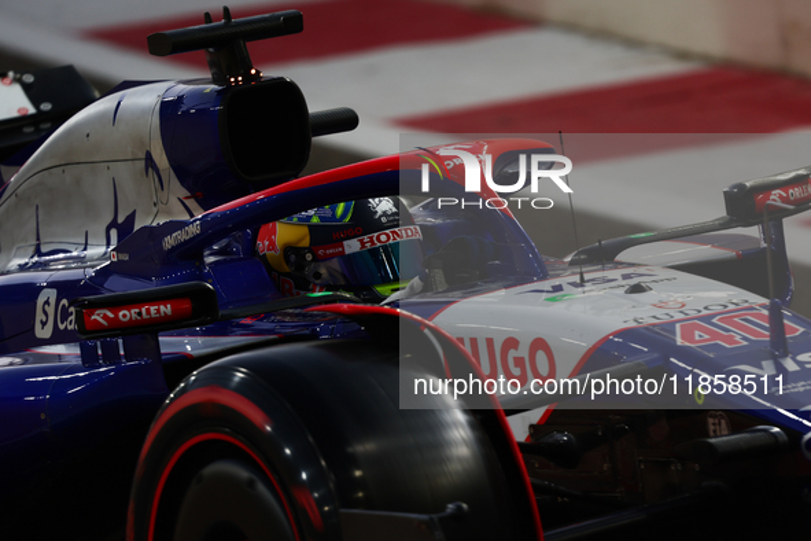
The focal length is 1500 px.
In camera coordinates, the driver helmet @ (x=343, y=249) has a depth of 258 centimeters.
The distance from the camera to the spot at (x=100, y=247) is 275 centimeters.
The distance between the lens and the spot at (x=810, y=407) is 197 centimeters.
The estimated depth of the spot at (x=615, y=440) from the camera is 208 centimeters.
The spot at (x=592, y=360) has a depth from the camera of 209 centimeters.
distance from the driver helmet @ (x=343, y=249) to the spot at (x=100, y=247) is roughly 48 centimeters
